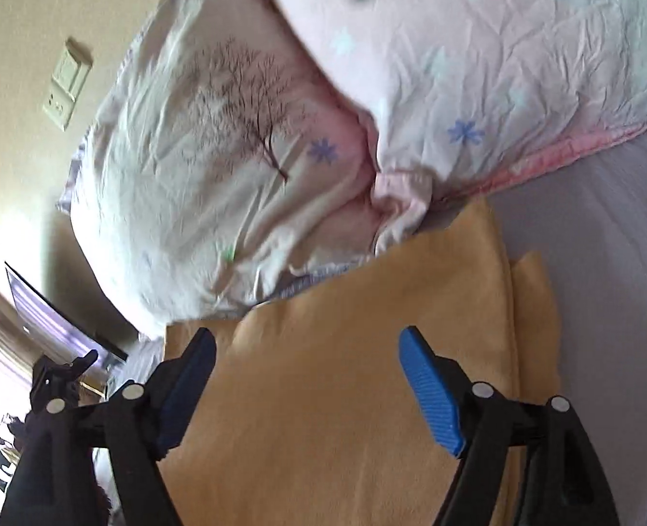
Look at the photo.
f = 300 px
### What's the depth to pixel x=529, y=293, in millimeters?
About 143 mm.

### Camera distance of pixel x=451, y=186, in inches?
About 9.3 in.

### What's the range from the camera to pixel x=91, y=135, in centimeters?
About 26.0 cm.

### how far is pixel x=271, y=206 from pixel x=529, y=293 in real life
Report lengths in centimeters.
About 22.0 cm.

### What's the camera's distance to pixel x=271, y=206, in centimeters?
About 26.8 cm.

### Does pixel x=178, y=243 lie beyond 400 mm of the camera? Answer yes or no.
No.

